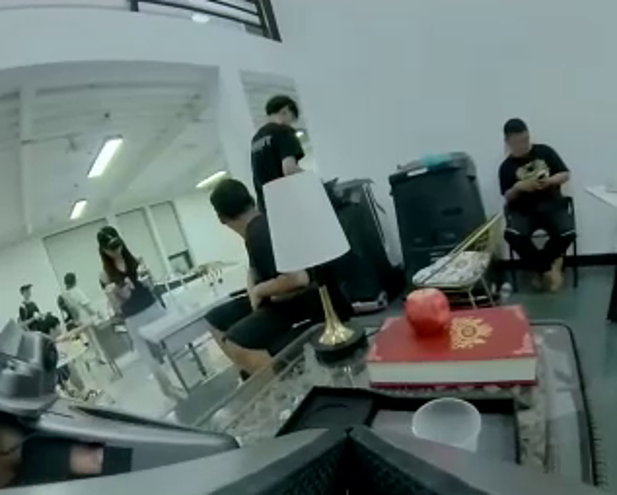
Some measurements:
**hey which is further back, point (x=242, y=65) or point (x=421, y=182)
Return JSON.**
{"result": "point (x=242, y=65)"}

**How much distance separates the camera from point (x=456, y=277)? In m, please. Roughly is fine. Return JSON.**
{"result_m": 1.3}

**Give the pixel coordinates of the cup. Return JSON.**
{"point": [446, 423]}

